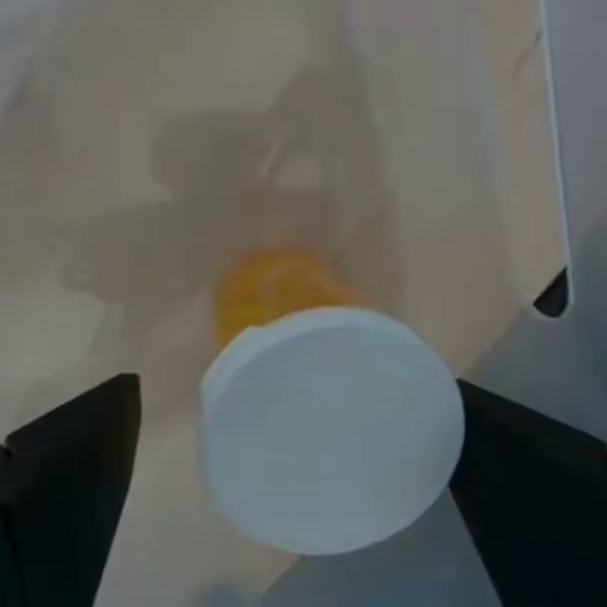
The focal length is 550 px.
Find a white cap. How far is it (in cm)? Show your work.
Location: (334, 410)
Endpoints: (203, 430), (462, 430)
Size in the image = 462 − 203 = 259 px
True size ≈ 4.4 cm
Distance from the camera = focal length × true size ÷ size in the image = 550 × 4.4 ÷ 259 = 9.3 cm
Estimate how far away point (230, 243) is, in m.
0.159
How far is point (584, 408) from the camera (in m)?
0.184
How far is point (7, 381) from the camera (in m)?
0.165
